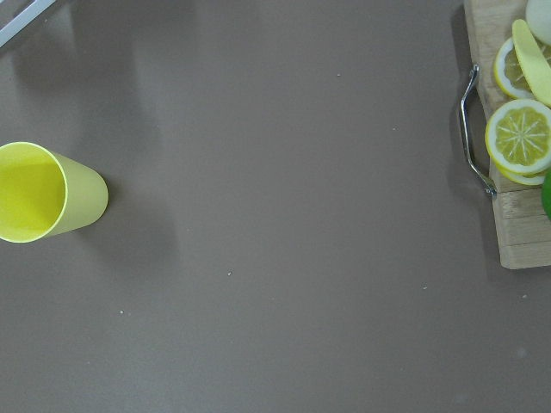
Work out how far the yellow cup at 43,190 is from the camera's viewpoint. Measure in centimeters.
35.6 centimeters
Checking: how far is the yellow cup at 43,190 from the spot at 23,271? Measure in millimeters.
87 millimeters
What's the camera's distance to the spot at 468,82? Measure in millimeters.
351 millimeters
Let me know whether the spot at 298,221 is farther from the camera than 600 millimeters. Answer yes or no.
no
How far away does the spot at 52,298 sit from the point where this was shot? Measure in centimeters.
37.8 centimeters
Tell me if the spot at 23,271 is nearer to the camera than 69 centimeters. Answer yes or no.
yes
